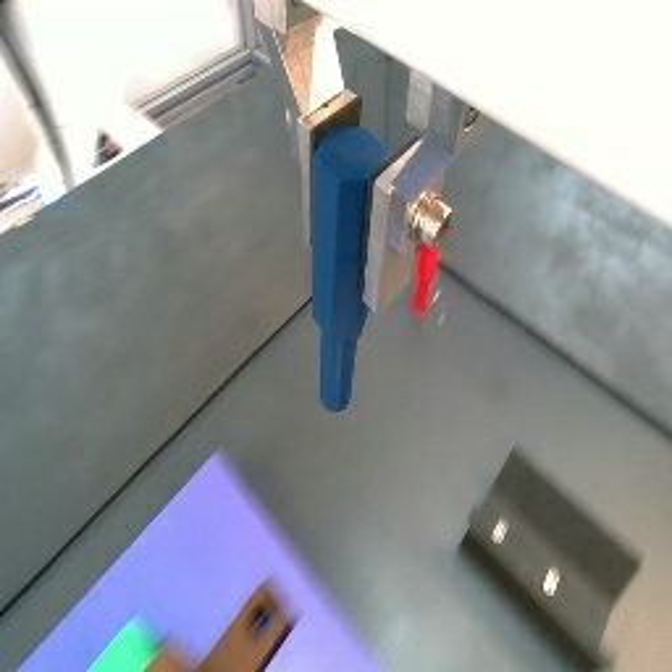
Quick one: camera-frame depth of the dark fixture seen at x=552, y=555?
The dark fixture seen at x=552, y=555 sits about 37.5 centimeters away.

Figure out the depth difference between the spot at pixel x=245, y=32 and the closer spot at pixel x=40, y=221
Around 55.8 centimeters, I think.

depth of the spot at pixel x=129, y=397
41.5 centimeters.

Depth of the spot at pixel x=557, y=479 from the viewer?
I'd say 41.8 centimeters.

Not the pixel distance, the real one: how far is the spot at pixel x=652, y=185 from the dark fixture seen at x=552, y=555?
approx 38.8 centimeters

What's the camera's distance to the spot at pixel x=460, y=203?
Estimated at 55.0 centimeters.

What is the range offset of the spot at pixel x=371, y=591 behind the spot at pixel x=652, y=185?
By about 30.7 centimeters.

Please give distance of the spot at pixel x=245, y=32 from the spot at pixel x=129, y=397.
My estimate is 76.9 centimeters.

